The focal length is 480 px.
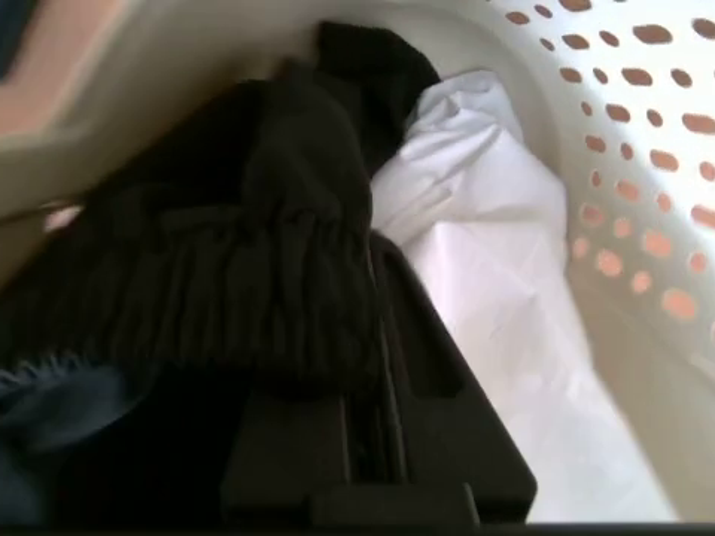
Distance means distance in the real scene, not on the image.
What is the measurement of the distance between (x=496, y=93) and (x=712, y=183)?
16.6cm

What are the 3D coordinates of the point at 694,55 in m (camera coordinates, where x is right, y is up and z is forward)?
(0.197, 0.124, 0.301)

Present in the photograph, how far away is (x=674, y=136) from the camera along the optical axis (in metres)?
0.356

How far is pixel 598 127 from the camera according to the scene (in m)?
0.418

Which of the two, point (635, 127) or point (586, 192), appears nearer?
point (635, 127)

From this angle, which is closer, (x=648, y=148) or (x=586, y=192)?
(x=648, y=148)

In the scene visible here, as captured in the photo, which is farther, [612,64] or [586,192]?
[586,192]

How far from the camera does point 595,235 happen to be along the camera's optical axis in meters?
0.436

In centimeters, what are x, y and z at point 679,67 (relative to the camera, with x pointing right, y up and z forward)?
(19.8, 12.3, 31.5)

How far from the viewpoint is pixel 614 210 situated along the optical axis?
424 millimetres

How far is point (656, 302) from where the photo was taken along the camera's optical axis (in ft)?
1.255

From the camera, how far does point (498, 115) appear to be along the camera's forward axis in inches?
16.39

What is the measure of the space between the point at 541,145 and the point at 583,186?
0.170 ft

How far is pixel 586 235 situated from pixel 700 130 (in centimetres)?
12.6

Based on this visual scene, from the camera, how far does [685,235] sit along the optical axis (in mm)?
371

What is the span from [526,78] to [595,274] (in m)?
0.176

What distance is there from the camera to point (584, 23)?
349 mm

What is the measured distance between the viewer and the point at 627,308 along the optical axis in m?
0.402

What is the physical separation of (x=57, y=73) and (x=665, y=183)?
0.493m

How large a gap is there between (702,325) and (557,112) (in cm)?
20.3

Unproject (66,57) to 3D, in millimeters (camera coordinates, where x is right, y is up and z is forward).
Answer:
(-243, 177, 381)
